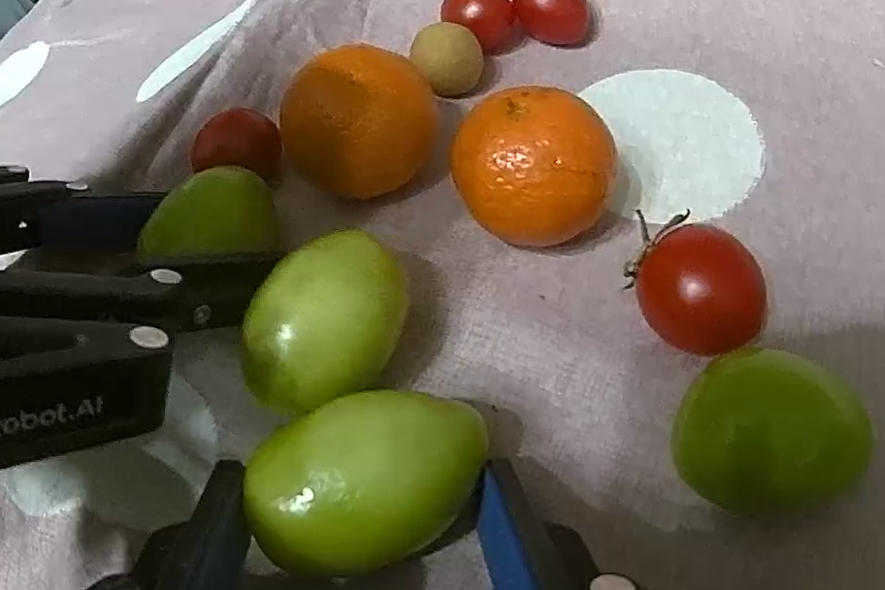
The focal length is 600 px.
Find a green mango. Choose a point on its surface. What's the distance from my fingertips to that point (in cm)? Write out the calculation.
Where the fingertips would meet: at (375, 490), depth ≈ 12.9 cm
Green mango: at (358, 483), depth ≈ 10.1 cm
Ahead = object depth − fingertip depth = 10.1 − 12.9 = -2.8 cm
Right of the fingertips ≈ -0.3 cm
Down from the fingertips ≈ -0.9 cm
Total distance = √(ahead² + right² + down²) = √((-2.8)² + (-0.3)² + (-0.9)²) = 3.0 cm
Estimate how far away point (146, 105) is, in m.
0.197
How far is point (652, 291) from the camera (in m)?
0.122
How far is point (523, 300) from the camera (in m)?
0.147
